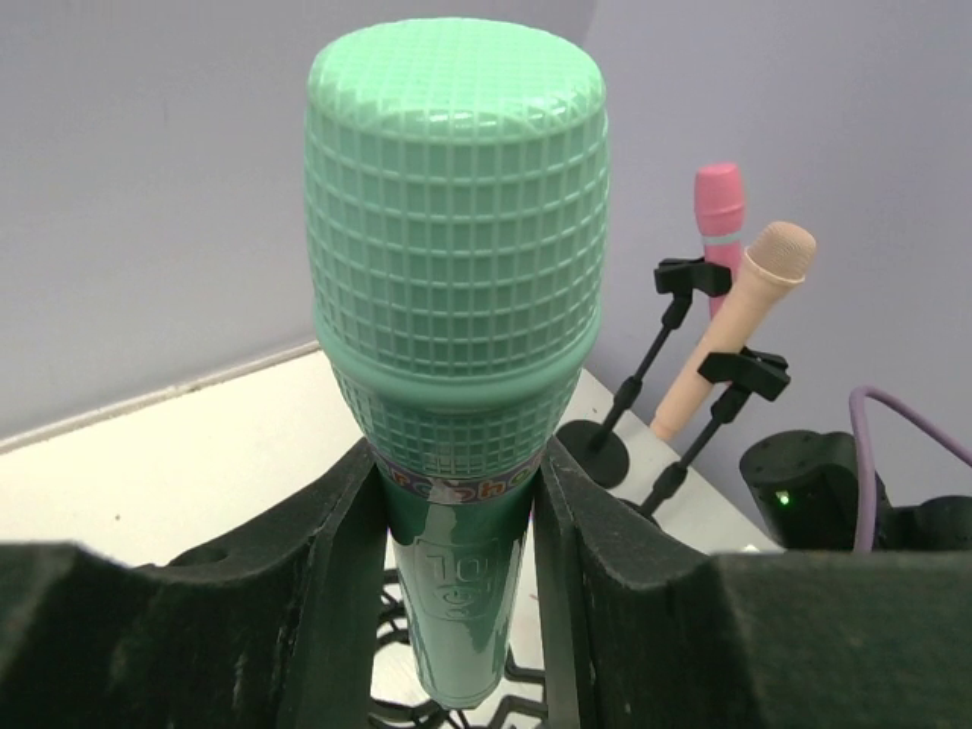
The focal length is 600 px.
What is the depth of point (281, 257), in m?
0.701
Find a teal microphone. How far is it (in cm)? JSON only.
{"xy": [457, 129], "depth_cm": 5.9}
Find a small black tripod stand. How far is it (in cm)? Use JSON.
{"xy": [596, 447], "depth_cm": 79.7}
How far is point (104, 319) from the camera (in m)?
0.598
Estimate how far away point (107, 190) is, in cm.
51.8
